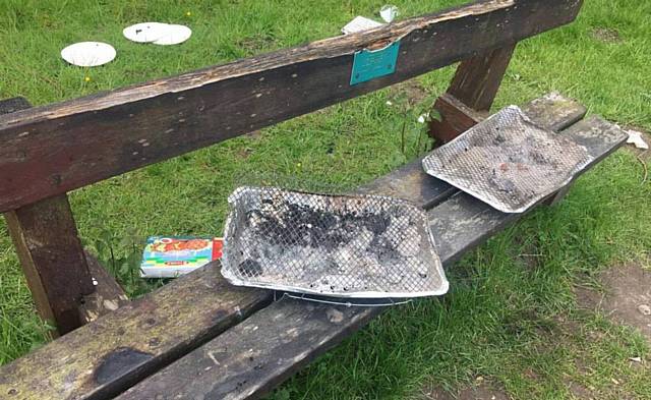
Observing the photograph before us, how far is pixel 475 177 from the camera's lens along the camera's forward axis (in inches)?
87.2

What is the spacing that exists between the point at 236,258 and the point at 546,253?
60.3 inches

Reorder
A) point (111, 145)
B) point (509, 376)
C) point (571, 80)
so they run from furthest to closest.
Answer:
point (571, 80), point (509, 376), point (111, 145)

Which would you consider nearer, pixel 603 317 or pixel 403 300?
pixel 403 300

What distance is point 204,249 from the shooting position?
2332mm

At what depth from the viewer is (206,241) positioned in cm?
237

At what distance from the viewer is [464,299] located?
2.41 m

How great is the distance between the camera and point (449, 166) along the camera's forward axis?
2248 millimetres

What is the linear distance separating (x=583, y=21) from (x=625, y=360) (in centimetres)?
285

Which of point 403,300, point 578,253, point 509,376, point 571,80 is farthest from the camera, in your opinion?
point 571,80

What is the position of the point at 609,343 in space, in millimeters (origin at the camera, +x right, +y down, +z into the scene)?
(1096, 553, 2418)

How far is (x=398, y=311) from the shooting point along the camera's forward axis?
2334 mm

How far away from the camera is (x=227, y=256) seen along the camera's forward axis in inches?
68.7

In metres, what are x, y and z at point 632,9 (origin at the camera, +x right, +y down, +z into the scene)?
(2.27, -1.41, 4.64)

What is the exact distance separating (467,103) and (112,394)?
2009 millimetres

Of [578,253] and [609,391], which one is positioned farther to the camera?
[578,253]

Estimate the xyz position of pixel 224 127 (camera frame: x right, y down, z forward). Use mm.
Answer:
(-271, -193, 1678)

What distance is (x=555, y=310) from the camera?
2520 millimetres

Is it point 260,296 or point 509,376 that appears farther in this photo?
point 509,376

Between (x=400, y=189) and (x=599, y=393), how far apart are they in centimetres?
103

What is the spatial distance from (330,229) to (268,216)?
0.19 metres

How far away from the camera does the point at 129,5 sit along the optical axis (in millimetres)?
4062

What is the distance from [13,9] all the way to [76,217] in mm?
1869
